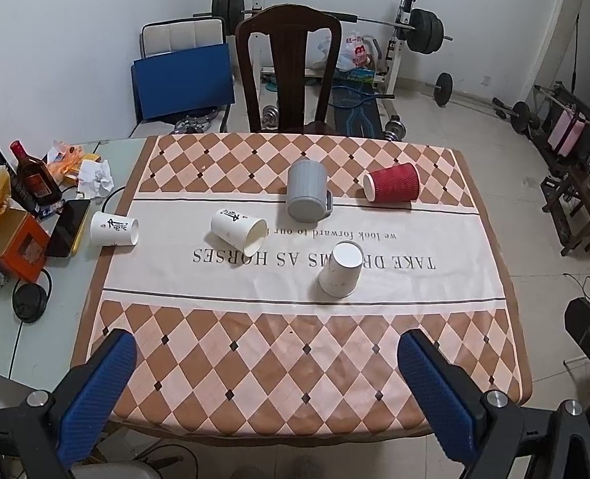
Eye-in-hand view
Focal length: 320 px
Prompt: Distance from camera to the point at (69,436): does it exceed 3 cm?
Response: Yes

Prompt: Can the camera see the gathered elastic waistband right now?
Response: No

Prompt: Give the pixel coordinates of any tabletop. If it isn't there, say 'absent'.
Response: (242,384)

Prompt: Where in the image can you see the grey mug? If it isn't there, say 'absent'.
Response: (307,196)

